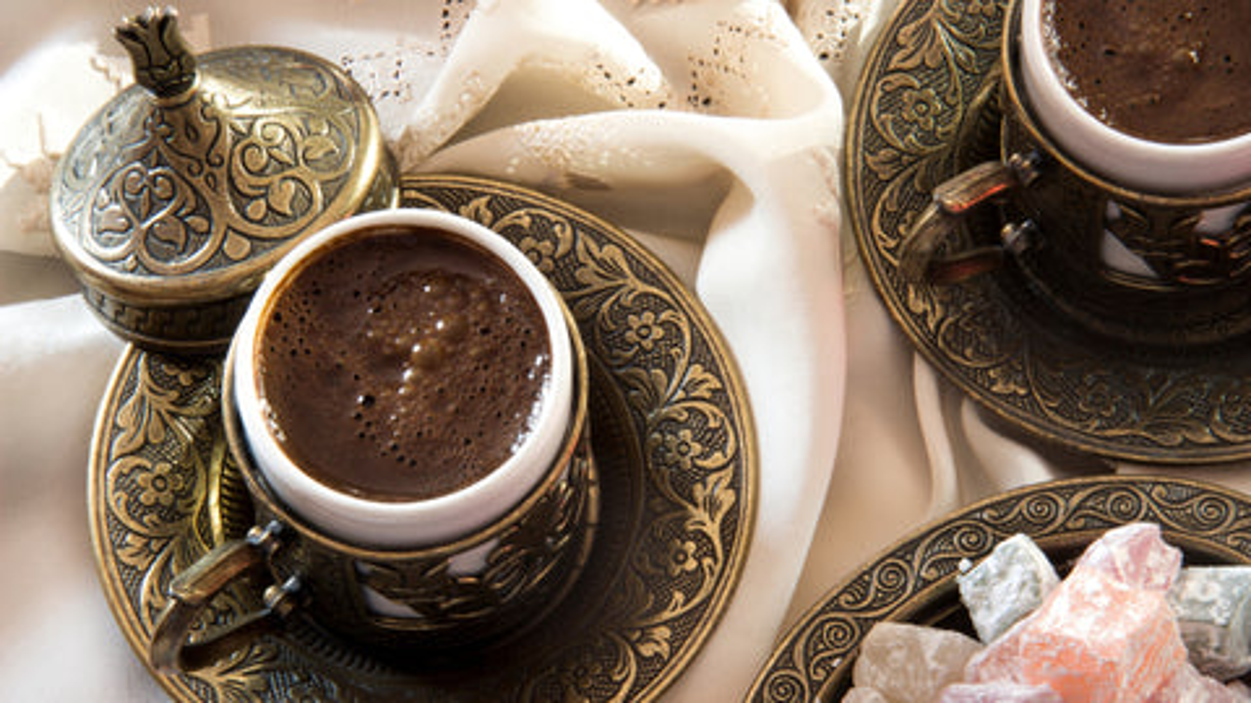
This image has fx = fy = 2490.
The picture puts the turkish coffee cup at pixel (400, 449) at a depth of 457 millimeters.
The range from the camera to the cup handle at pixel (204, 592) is 444 millimeters.
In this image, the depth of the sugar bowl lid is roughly 491 millimeters.
